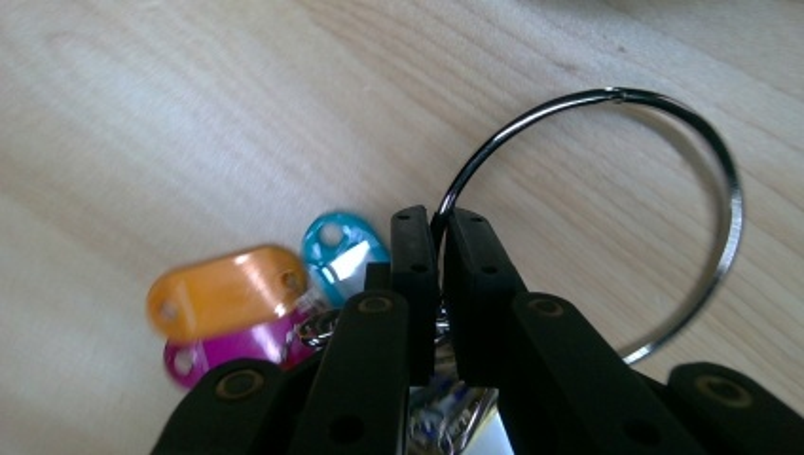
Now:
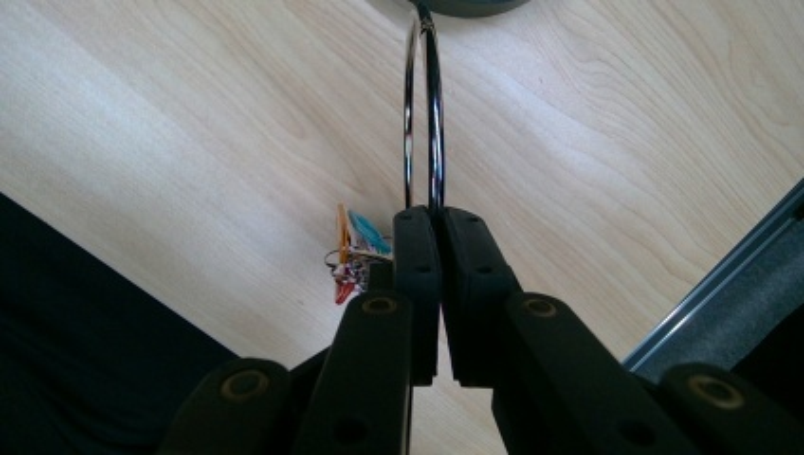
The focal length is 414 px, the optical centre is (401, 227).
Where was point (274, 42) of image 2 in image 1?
[295, 106]
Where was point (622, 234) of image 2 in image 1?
out of view
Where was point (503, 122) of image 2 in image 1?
[796, 217]
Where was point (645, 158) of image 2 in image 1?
out of view
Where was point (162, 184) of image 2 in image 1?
[124, 383]
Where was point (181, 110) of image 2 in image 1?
[134, 257]
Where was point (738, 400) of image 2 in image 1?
on the gripper
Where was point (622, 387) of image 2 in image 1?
on the gripper
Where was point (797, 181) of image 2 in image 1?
out of view
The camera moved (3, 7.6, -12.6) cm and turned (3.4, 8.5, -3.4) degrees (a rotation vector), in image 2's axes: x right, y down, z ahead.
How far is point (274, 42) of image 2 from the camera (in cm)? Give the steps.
Match in image 1: (295, 106)
Lens distortion: small
Without the rotation = (295, 106) rotated by (-3.4, -8.5, 3.4) degrees = (236, 119)
Shift in y = 119 − 42 = 77 px
Pixels from centre = 119 − 227 = -108 px
Depth = (focal length × move down − pixels from centre × move ahead) / shift = (414 × 7.6 − (-108) × (-12.6)) / 77 = (3146.4 − 1360.8) / 77 = 1785.6 / 77 = 23.2 cm
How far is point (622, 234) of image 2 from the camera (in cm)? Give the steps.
Match in image 1: out of view, so can't triangulate
Depth ≈ 28.5 cm
